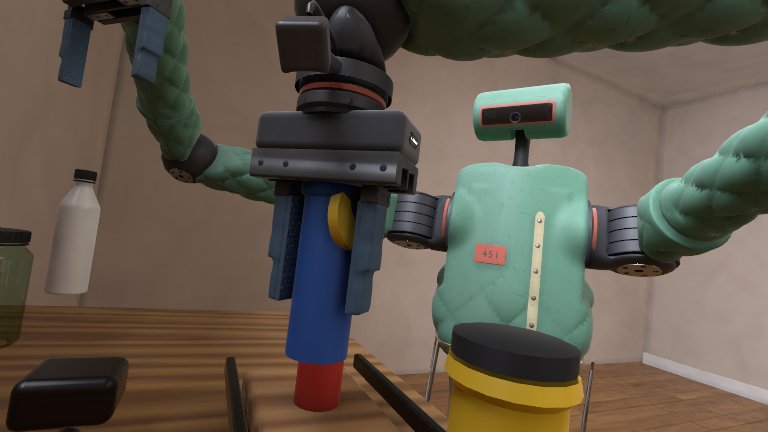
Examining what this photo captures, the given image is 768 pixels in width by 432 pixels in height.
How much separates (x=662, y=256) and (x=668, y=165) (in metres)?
4.640

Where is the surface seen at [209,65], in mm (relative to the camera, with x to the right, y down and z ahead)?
(-1113, -960, 2360)

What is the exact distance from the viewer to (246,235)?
244.6 centimetres

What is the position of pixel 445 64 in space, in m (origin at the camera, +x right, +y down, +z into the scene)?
(0.519, -1.280, 3.124)

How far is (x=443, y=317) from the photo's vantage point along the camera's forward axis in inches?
32.06

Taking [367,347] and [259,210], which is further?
[367,347]

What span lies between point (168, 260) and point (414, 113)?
2048mm

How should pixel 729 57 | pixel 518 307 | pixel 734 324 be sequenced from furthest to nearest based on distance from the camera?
1. pixel 734 324
2. pixel 729 57
3. pixel 518 307

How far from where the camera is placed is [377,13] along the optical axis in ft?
0.788

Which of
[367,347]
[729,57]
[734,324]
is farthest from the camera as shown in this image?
[734,324]

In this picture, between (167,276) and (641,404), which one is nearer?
(167,276)

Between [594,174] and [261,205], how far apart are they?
3.388 m

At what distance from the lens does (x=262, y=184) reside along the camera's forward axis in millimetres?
827

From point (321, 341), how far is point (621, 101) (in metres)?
4.900

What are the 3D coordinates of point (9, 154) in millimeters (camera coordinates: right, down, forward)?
(-1193, -196, 1179)

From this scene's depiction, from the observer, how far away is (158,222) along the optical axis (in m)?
2.235

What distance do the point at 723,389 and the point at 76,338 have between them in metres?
4.925

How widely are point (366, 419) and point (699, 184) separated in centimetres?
56.9

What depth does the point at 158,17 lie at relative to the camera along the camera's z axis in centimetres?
39.1

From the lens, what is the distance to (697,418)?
2733 millimetres

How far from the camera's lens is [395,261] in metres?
2.910

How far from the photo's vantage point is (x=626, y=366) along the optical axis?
3.940m

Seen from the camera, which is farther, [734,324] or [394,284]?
[734,324]
